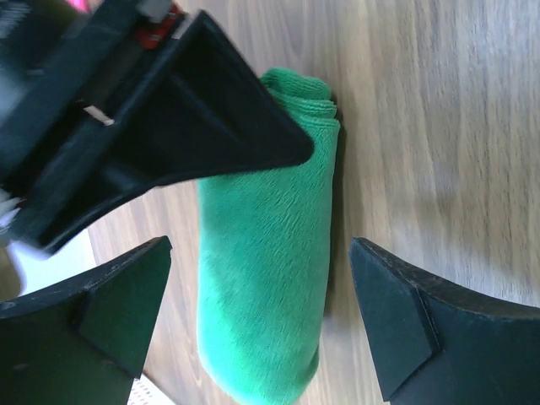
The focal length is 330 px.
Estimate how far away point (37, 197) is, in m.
0.105
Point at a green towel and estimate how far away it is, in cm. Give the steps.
Pixel: (265, 257)
Opposite edges: (200, 232), (329, 241)
Span in the image = √((329 - 200)² + (241 - 232)²) = 129 px
Real span ≈ 6.8 cm
Depth = focal length × real span / span in the image = 330 × 6.8 / 129 = 17.4 cm
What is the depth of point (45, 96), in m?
0.099
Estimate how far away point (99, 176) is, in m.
0.115
